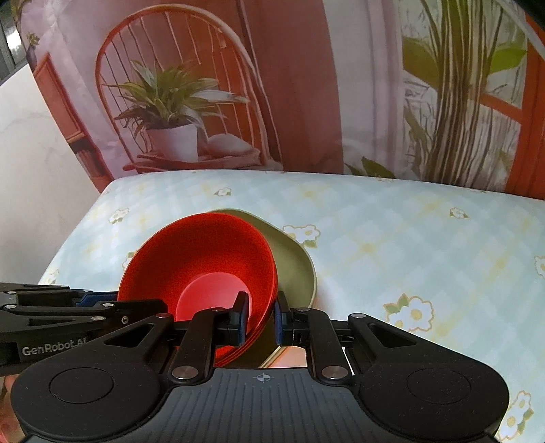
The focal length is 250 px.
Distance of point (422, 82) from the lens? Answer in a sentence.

The camera sees point (422, 82) at a depth of 240 mm.

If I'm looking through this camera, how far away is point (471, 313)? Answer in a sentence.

Seen from the camera, point (471, 313) lies at a depth of 163 mm.

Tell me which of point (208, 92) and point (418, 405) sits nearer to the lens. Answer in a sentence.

In the comparison between point (208, 92) and point (418, 405), the closer to the camera is point (418, 405).

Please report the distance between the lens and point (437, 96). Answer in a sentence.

The image puts point (437, 96) at a depth of 241 mm.

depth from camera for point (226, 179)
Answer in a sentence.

The depth of point (226, 179) is 389 mm.

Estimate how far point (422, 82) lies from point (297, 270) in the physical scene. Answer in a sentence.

The actual distance between point (297, 270) and point (422, 82) is close to 299 mm.

